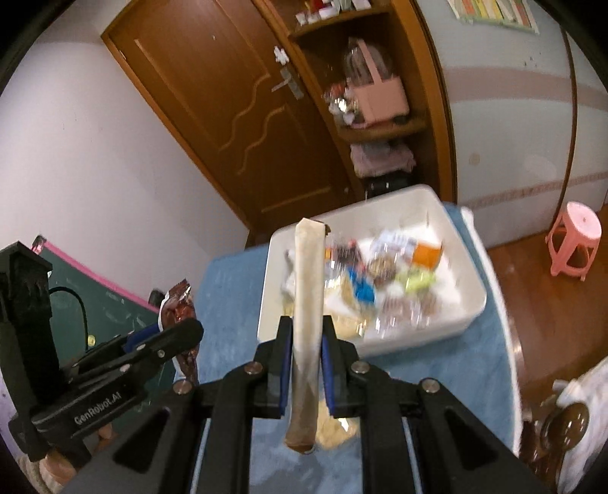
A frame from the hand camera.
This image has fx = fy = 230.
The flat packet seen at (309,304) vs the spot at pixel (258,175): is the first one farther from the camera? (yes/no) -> no
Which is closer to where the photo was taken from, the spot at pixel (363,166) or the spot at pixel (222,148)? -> spot at pixel (363,166)
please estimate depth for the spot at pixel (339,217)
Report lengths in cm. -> 41.3
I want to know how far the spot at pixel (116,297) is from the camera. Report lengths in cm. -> 54.4
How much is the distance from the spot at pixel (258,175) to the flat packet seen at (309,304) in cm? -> 143.6
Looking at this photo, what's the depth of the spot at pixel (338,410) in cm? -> 6.4
